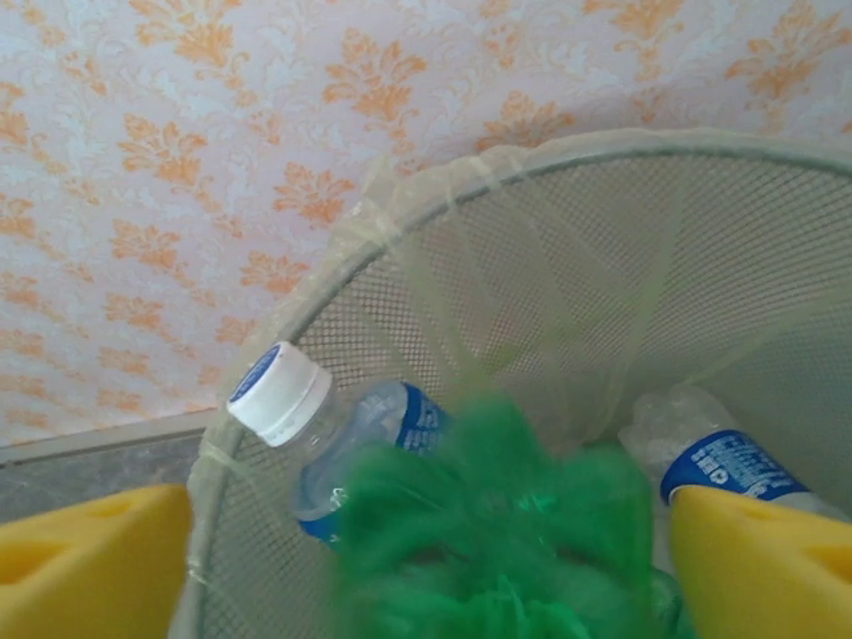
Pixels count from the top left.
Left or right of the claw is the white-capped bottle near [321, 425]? Left
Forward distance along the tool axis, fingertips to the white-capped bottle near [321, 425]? 7.3 cm
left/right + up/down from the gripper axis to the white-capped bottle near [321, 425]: 3.7 cm left; 3.7 cm down
